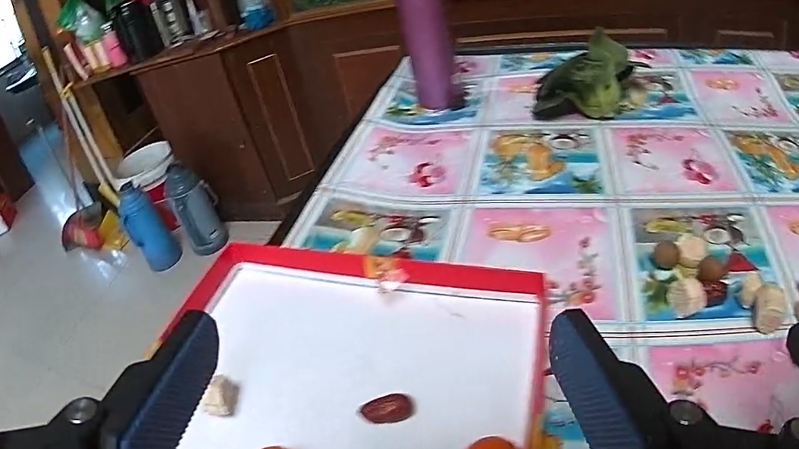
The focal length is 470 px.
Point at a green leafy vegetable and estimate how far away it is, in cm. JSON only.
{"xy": [588, 79], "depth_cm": 47.1}
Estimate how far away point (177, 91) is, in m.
1.532
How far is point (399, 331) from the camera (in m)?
0.320
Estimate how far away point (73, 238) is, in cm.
193.2
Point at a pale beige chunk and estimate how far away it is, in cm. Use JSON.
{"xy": [222, 397], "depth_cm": 26.6}
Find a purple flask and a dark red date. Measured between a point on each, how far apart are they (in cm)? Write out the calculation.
Purple flask: pixel (421, 26), depth ≈ 55.6 cm
Dark red date: pixel (385, 406), depth ≈ 25.7 cm
Gap across the image ≈ 33.8 cm
Depth gap = 55.6 - 25.7 = 29.9 cm
Total distance = sqrt(gap across the image^2 + depth gap^2) = sqrt(33.8^2 + 29.9^2) = 45.1 cm
